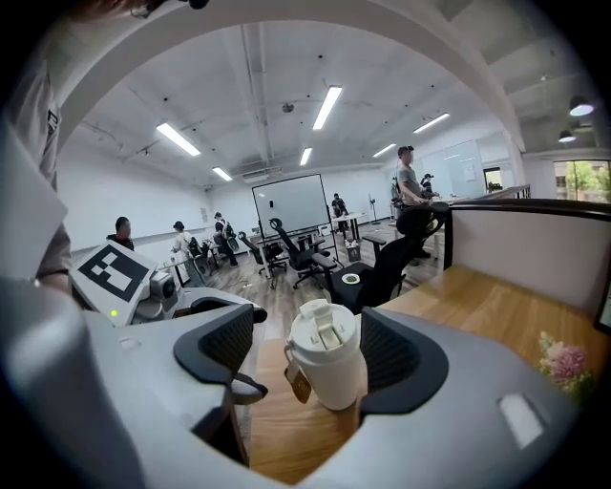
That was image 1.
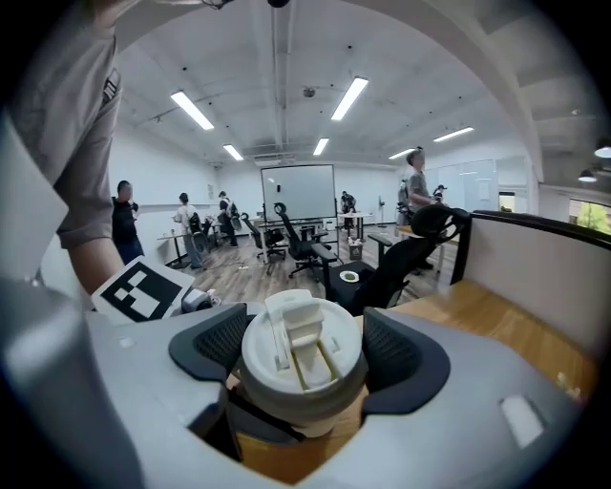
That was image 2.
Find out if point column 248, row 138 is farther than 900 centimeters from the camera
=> No.
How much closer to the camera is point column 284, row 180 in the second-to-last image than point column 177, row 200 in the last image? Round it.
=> 75 centimeters.
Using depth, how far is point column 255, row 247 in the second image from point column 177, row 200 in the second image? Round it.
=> 267 centimeters.
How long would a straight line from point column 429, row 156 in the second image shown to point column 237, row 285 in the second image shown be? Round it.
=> 720 centimeters.
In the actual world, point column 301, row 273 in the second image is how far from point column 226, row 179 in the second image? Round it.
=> 542 centimeters.
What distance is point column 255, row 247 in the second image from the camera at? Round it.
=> 410 centimeters.
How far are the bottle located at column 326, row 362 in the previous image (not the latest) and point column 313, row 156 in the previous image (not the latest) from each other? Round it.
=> 640 centimeters.
